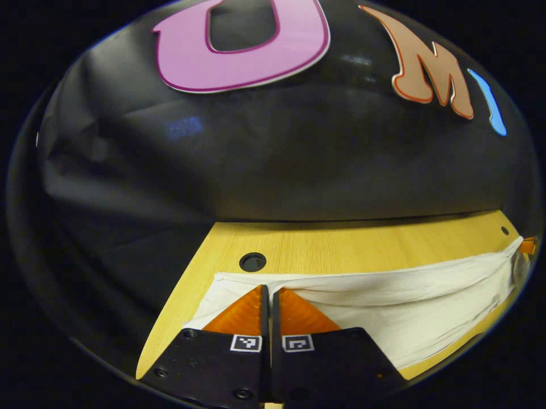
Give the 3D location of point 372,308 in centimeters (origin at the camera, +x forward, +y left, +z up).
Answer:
(14.8, -11.1, -12.9)

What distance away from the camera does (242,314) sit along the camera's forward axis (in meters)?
0.093

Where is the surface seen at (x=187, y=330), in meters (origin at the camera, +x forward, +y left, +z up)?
(0.063, 0.043, -0.072)

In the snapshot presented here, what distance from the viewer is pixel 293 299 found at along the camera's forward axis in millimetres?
114

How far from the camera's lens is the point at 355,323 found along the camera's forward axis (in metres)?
0.139

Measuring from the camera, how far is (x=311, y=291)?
165mm

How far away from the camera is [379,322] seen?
0.432ft

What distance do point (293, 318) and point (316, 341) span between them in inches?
1.25

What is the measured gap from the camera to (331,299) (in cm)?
16.0

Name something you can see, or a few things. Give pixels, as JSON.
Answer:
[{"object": "light wooden table", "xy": [340, 250]}]

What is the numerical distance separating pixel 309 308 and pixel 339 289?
0.079 metres

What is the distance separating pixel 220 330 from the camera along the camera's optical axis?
7.5 centimetres

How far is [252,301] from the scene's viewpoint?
0.110 meters
